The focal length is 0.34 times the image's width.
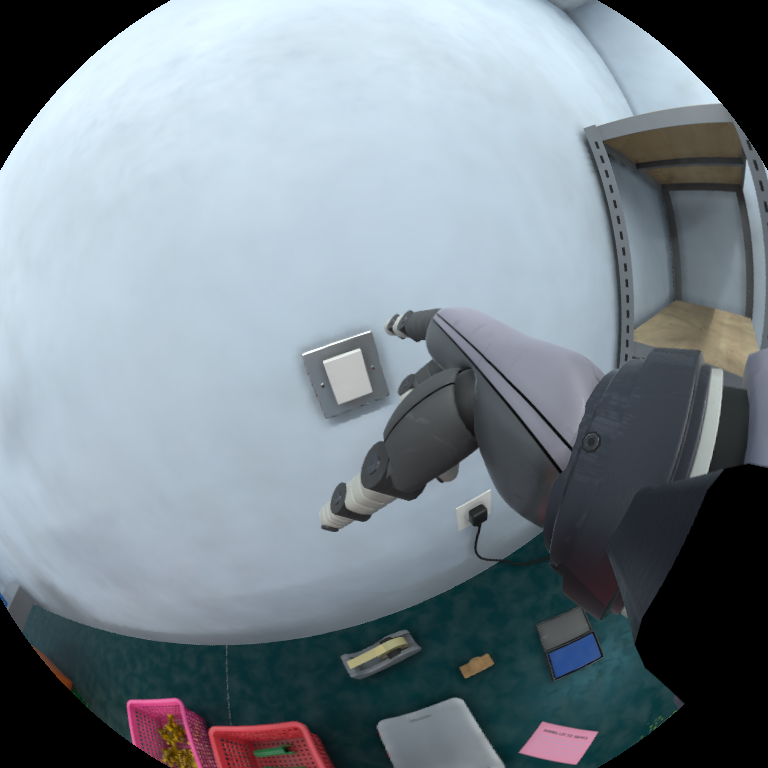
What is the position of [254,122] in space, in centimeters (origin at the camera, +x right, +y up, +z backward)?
(-15.7, 31.7, -17.9)

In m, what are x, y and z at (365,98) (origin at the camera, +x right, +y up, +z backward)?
(-0.025, 0.378, -0.203)

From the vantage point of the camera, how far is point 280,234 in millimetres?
243

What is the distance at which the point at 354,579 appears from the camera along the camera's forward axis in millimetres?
447

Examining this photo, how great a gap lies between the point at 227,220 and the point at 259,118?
150mm

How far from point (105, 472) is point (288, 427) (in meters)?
0.346

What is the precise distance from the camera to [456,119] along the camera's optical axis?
0.241 m

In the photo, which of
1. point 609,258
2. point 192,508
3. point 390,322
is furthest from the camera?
point 609,258

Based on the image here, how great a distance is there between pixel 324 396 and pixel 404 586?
1.743 feet

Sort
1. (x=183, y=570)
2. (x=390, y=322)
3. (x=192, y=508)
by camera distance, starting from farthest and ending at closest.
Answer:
(x=183, y=570), (x=192, y=508), (x=390, y=322)

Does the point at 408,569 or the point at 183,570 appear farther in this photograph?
the point at 408,569

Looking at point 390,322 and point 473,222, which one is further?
point 473,222

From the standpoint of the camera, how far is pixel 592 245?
0.381 metres

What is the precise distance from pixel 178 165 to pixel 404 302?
0.347 m

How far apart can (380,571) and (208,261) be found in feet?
1.993

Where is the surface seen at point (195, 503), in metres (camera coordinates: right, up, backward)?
(-0.285, -0.180, -0.300)

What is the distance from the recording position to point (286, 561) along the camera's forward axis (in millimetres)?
381

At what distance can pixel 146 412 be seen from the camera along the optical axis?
246 millimetres

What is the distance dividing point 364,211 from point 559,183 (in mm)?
399

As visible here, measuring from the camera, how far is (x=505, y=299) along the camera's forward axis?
13.83 inches

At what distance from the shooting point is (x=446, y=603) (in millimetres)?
439

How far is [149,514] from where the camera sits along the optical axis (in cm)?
27.8
